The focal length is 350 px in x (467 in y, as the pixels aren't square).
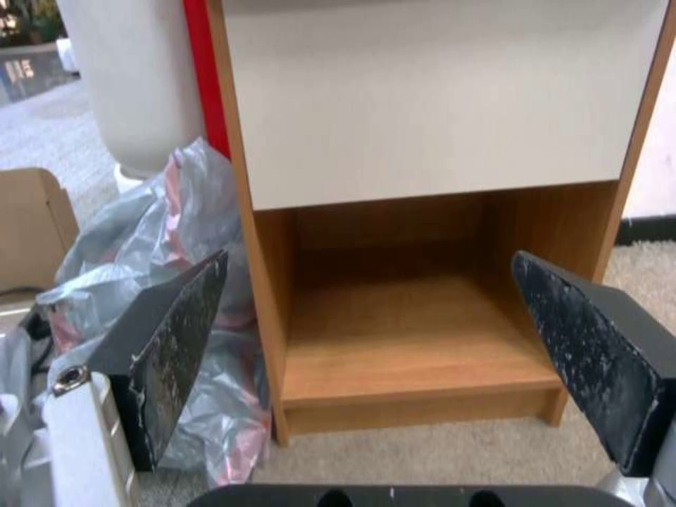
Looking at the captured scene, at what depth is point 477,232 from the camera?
670 mm

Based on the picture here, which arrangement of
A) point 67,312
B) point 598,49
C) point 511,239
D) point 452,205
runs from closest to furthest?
point 598,49 → point 67,312 → point 511,239 → point 452,205

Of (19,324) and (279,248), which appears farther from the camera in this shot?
(19,324)

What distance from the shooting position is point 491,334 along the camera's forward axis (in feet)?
1.61

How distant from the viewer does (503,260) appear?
58.2 cm

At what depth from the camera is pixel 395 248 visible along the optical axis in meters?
0.67

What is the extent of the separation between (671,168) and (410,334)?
615mm

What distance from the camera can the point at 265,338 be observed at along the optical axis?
403mm

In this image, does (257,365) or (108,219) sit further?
(108,219)

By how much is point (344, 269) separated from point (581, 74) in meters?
0.41

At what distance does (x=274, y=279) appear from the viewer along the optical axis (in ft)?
1.44

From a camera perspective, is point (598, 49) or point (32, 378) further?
point (32, 378)

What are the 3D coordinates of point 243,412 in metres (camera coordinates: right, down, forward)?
(-0.095, 0.120, 0.348)

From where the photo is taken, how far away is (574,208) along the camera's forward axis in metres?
0.40

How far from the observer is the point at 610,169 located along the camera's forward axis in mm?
322

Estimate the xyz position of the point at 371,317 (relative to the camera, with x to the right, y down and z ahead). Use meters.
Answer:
(0.053, 0.073, 0.537)

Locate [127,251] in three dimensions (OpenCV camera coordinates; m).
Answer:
(-0.281, -0.004, 0.458)

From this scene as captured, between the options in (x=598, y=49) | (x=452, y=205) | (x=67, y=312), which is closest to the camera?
(x=598, y=49)

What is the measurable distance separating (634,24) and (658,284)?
0.53 metres

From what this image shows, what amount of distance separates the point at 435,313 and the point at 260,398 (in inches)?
10.91

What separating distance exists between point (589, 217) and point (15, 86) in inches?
147.99

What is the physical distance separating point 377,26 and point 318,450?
37.5 cm

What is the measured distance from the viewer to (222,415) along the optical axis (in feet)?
1.10
